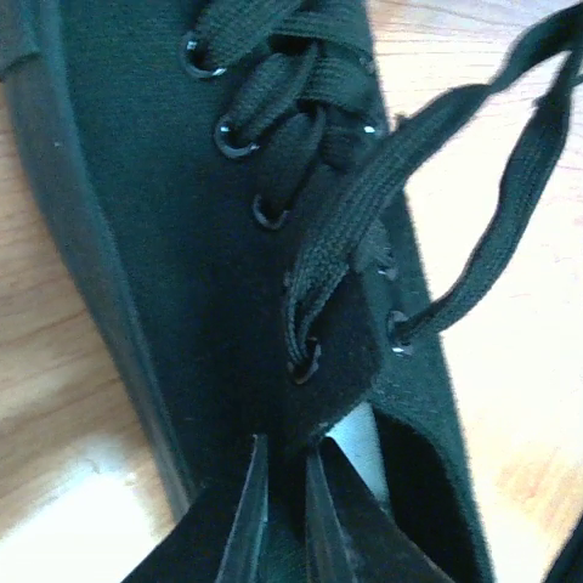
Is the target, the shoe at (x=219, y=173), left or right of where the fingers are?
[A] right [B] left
[B] left
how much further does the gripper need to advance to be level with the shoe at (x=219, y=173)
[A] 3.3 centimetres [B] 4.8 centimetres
[B] 4.8 centimetres
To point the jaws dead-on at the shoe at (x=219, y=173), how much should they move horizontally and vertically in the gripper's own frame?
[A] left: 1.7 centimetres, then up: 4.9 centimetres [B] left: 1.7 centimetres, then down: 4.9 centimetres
[A] left: 1.7 centimetres, then up: 4.9 centimetres
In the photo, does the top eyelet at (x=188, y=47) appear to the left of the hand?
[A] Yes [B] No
[A] Yes
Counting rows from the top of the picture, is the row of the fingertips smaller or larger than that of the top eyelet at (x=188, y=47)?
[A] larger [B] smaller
[A] larger
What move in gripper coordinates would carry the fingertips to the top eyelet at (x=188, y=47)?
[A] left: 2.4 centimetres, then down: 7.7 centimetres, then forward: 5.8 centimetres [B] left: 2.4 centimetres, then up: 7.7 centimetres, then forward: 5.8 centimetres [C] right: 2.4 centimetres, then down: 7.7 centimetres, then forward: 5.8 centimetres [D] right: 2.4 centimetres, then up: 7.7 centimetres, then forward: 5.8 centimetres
[B] left: 2.4 centimetres, then up: 7.7 centimetres, then forward: 5.8 centimetres
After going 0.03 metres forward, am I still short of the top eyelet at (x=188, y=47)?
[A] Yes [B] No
[A] Yes
